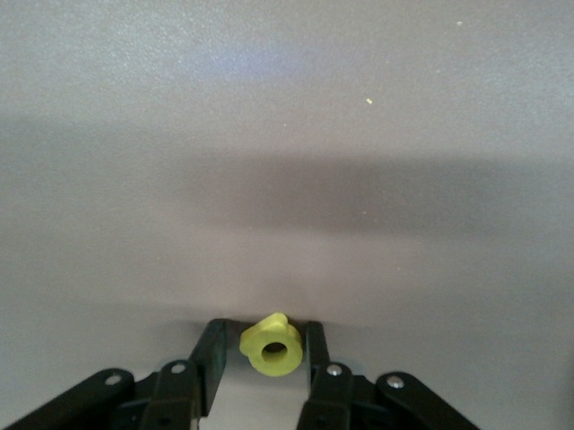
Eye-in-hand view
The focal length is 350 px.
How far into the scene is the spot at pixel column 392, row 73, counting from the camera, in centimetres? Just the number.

12.7

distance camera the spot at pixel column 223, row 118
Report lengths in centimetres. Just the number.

13.3

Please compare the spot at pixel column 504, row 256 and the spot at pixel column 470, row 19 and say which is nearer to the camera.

spot at pixel column 470, row 19

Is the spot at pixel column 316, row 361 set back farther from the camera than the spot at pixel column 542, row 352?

No.

